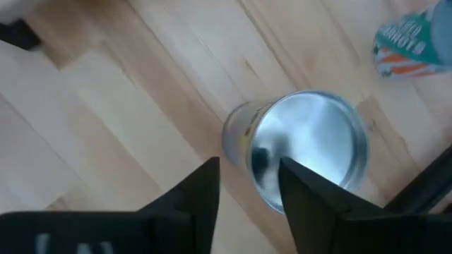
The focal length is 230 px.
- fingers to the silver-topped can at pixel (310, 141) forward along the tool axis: 1.0 cm
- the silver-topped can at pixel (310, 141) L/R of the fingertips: right
